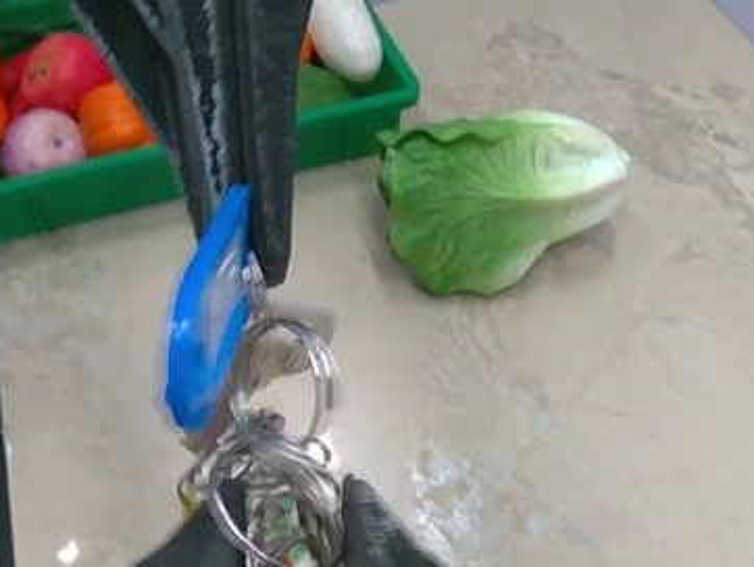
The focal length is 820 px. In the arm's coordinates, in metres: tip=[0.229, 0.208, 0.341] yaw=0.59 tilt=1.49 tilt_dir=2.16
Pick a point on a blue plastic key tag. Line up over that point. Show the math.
Blue plastic key tag: at (207, 311)
Spot straight below the gripper: (291, 494)
Gap right in the image ≈ -0.010 m
Gap up in the image ≈ 0.002 m
Image right, in the arm's axes = (cos(yaw), sin(yaw)) = (cos(0.59), sin(0.59)) = (0.831, 0.556)
Image up, in the arm's axes = (-sin(yaw), cos(yaw)) = (-0.556, 0.831)
Move = gap right * image right + gap up * image up = -0.010 * (0.831, 0.556) + 0.002 * (-0.556, 0.831) = (-0.009, -0.004) m
Goal = tip + move = (0.229, 0.208) + (-0.009, -0.004) = (0.220, 0.204) m
Distance to move = sqrt((-0.009)^2 + (-0.004)^2) = 0.010 m
Lined up to begin with (within 0.02 m)? 0.010 < 0.02, so yes
